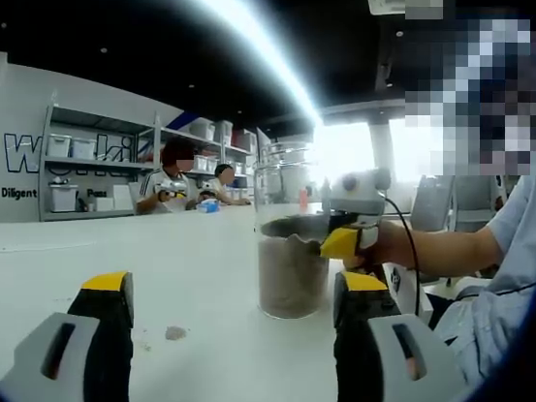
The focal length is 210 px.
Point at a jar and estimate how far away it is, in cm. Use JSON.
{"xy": [292, 231], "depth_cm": 16.9}
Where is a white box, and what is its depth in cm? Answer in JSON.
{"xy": [83, 147], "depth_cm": 165.6}
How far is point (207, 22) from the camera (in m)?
1.876
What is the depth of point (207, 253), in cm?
42.6
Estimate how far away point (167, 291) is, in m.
0.234
